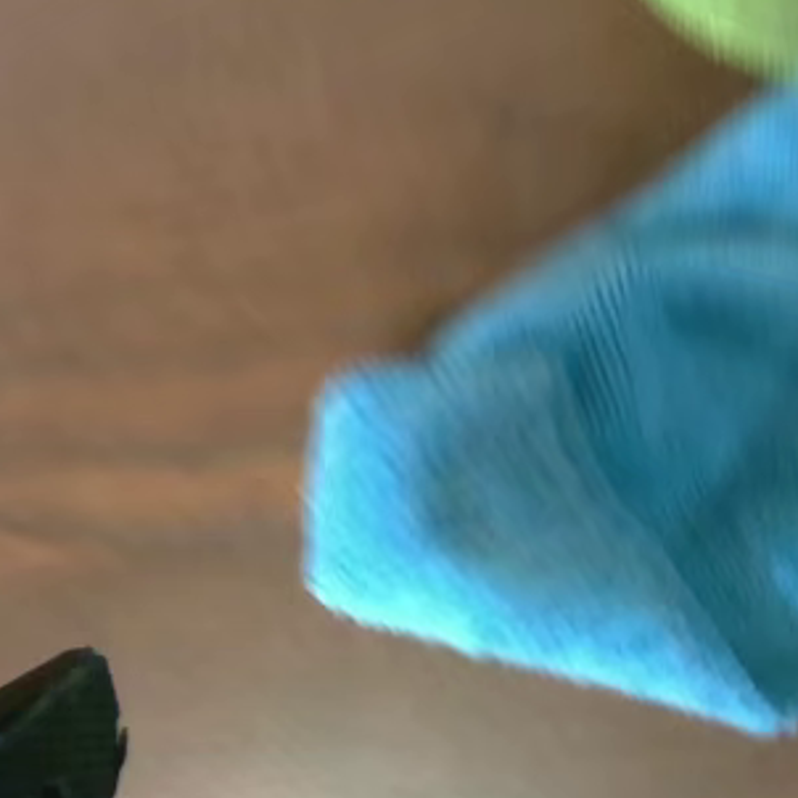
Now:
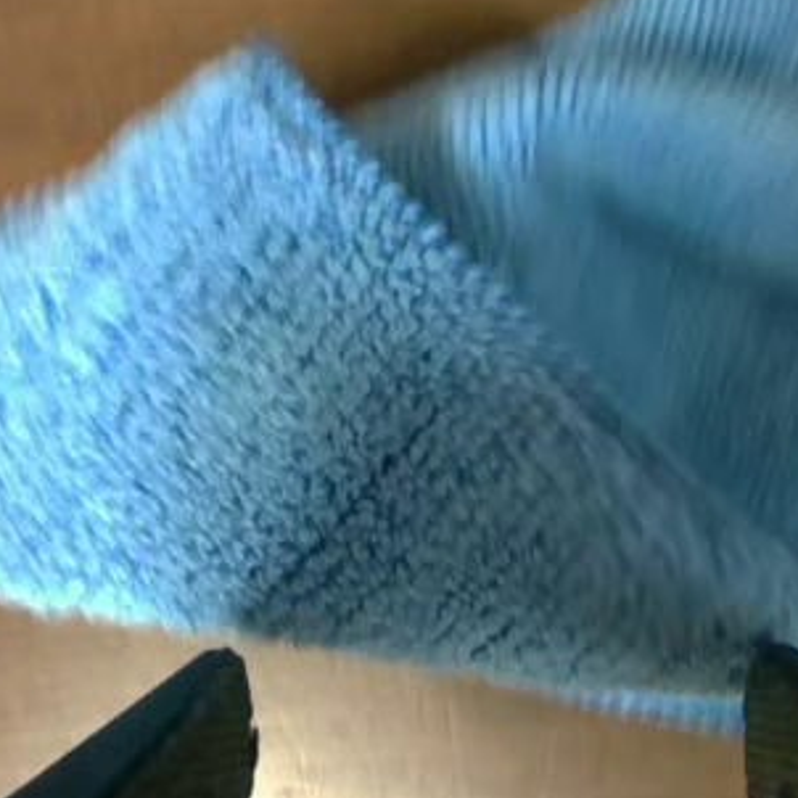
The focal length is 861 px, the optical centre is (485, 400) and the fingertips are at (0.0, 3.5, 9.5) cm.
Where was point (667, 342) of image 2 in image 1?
[727, 405]
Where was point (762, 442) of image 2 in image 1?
out of view
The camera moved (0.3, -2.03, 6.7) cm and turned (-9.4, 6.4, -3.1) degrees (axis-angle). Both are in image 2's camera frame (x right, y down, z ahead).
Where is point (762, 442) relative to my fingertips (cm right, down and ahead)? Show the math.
In image 1: out of view, so can't triangulate
Depth by eye: about 12.5 cm
Right of the camera = (x - centre x) * depth / focal length = (762 - 485) * 12.5 / 861 = 4.0 cm
Down from the camera = (y - centre y) * depth / focal length = (442 - 400) * 12.5 / 861 = 0.6 cm
Offset = (right, down, depth) - fingertips = (4.0, 0.6, 12.5) - (0.0, 3.5, 9.5) = (4.0, -2.9, 3.0) cm
If I closed now, would that point be between the fingertips? no
